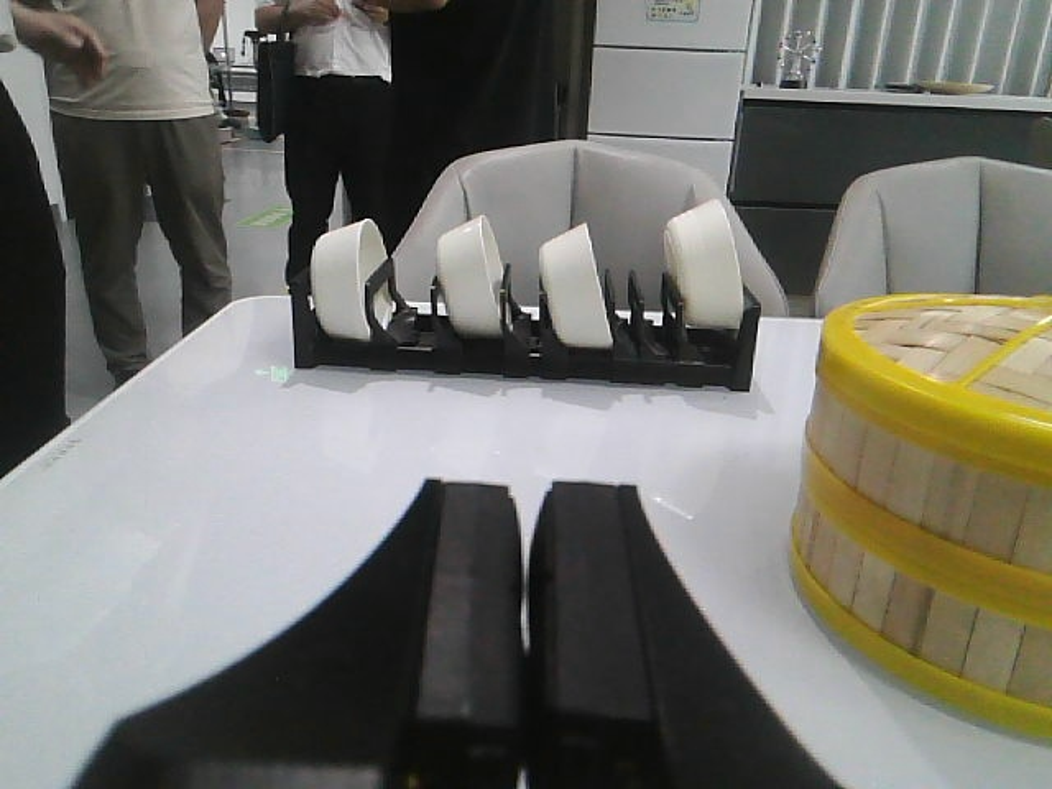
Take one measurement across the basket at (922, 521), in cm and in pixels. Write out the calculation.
Physical size ≈ 19.8 cm
Edges: (922, 296), (922, 689)
Size in pixels = 689 - 296 = 393 px
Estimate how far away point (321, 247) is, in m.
0.70
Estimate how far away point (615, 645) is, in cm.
8.2
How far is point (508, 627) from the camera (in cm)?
8.5
